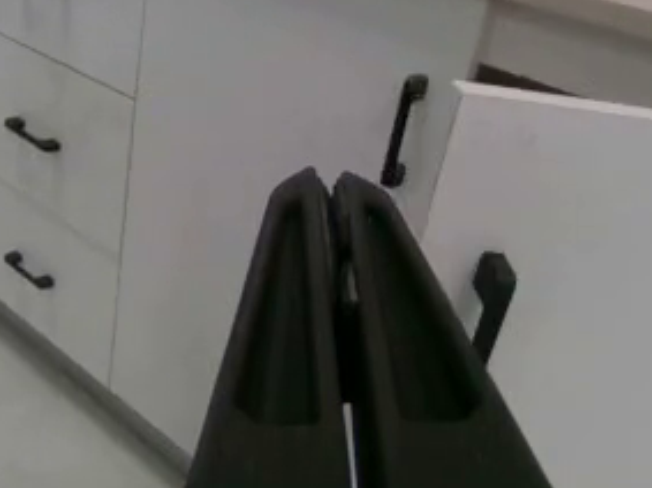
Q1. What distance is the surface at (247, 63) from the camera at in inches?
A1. 30 inches

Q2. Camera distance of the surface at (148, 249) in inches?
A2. 38 inches

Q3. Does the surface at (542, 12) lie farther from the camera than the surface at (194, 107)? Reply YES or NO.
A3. NO

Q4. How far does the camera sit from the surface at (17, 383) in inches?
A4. 45 inches

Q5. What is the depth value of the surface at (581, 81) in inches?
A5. 23 inches

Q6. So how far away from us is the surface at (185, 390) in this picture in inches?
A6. 39 inches

